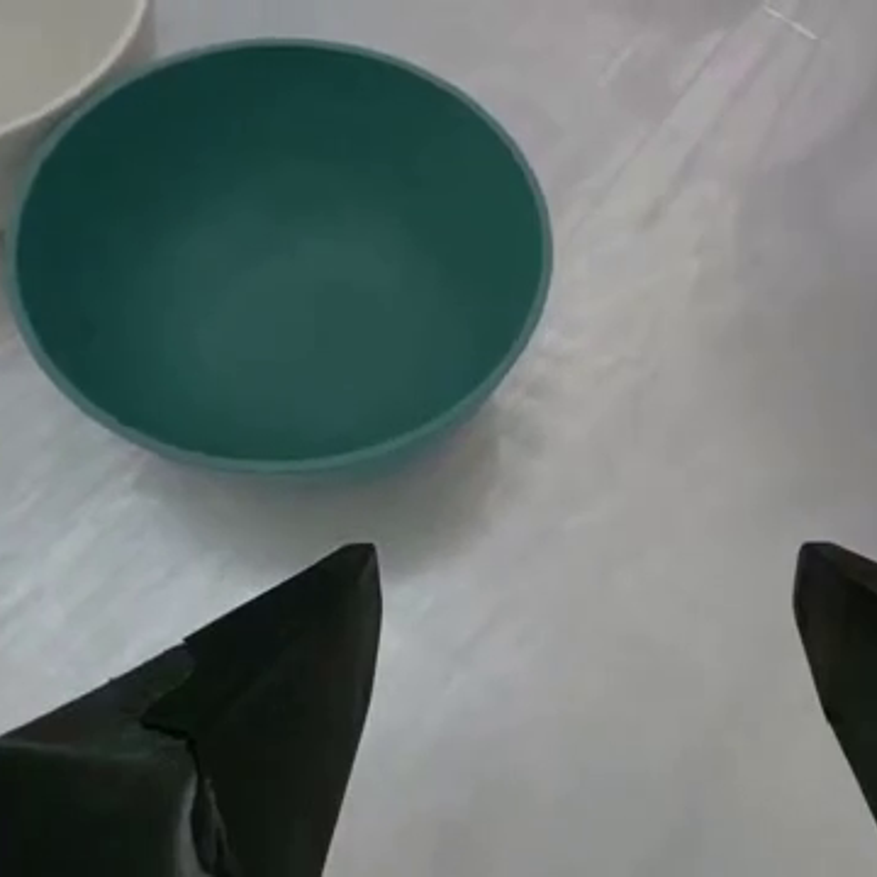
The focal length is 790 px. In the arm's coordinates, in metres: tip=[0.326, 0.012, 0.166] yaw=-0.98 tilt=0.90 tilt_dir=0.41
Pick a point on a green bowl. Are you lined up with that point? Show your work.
Green bowl: pixel (281, 257)
Where the gripper would land if lowered vertically: (447, 760)
Gap right in the image ≈ -0.069 m
Gap up in the image ≈ 0.161 m
Image right, in the arm's axes = (cos(yaw), sin(yaw)) = (cos(-0.98), sin(-0.98)) = (0.557, -0.830)
Image up, in the arm's axes = (-sin(yaw), cos(yaw)) = (0.830, 0.557)
Move = gap right × image right + gap up × image up = -0.069 × (0.557, -0.830) + 0.161 × (0.830, 0.557) = (0.095, 0.147) m
Goal = tip + move = (0.326, 0.012) + (0.095, 0.147) = (0.421, 0.159) m
Distance to move = √(0.095² + 0.147²) = 0.175 m
Lined up (within 0.02 m)? 0.175 ≥ 0.02, so no
